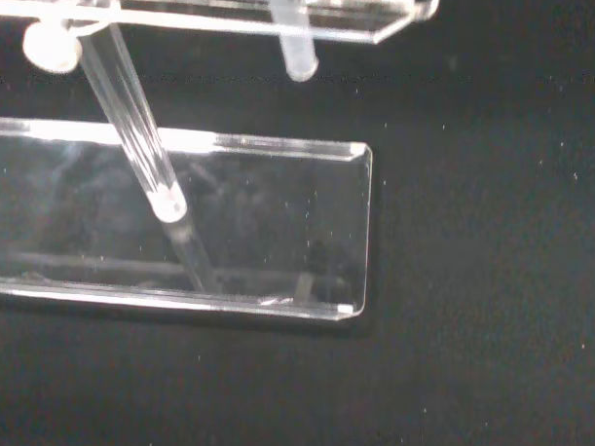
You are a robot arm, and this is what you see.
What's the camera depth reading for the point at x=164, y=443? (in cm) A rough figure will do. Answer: About 25 cm
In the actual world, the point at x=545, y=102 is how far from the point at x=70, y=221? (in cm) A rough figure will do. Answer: About 26 cm
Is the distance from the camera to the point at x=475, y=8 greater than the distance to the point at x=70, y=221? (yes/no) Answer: Yes
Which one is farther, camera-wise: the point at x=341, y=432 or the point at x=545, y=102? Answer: The point at x=545, y=102
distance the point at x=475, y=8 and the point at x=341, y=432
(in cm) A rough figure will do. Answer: About 27 cm
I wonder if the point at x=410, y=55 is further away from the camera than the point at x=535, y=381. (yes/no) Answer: Yes
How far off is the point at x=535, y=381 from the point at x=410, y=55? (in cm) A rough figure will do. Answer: About 20 cm
